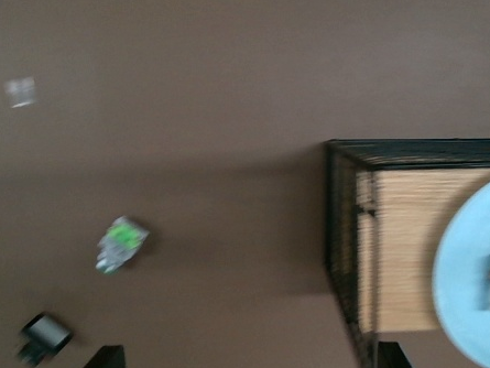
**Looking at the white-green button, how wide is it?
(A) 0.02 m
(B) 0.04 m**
(B) 0.04 m

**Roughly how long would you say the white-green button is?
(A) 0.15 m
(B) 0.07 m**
(B) 0.07 m

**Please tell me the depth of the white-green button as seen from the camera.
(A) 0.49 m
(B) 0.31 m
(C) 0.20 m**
(A) 0.49 m

